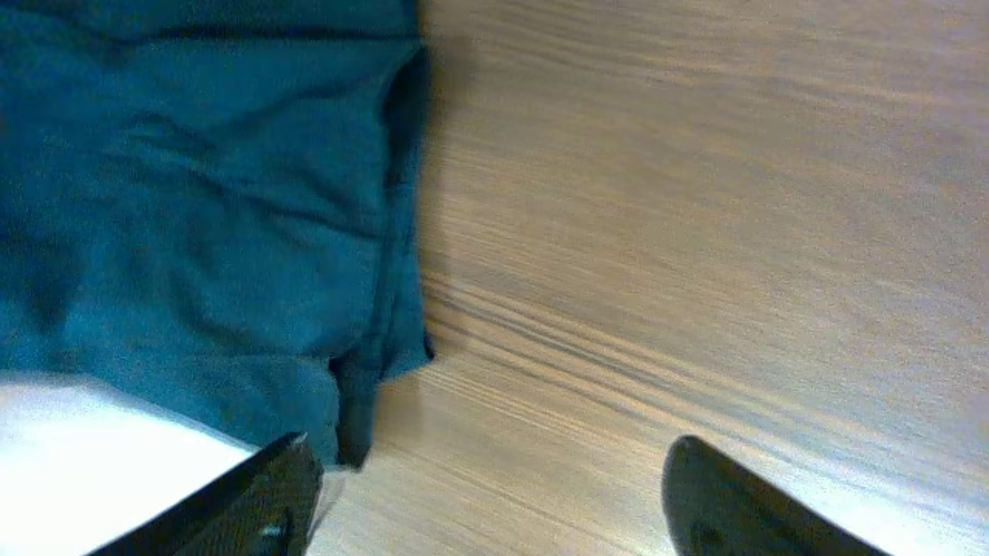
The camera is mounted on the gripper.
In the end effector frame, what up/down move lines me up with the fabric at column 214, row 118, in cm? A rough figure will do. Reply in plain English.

Move 3 centimetres up.

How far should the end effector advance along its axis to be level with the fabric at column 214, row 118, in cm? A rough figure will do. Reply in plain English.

That'd be 27 centimetres.

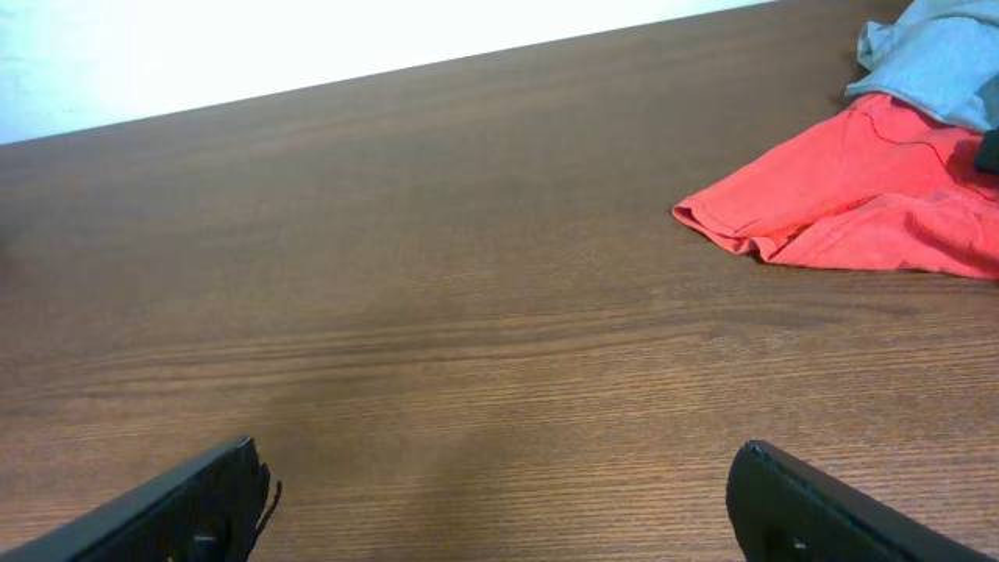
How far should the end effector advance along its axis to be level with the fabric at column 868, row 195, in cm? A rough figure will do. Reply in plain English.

That'd be 23 centimetres.

